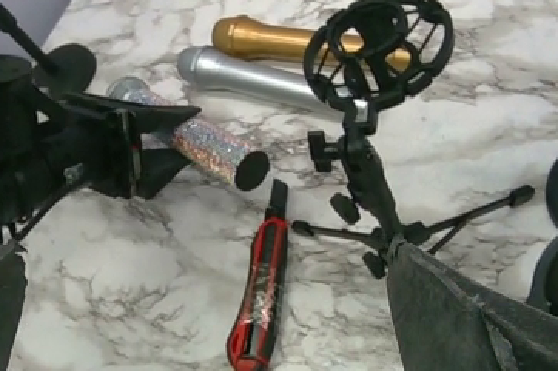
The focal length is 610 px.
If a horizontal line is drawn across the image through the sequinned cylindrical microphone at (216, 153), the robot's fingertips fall below it.
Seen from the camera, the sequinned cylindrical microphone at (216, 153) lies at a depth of 50 cm.
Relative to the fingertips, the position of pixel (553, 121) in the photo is higher.
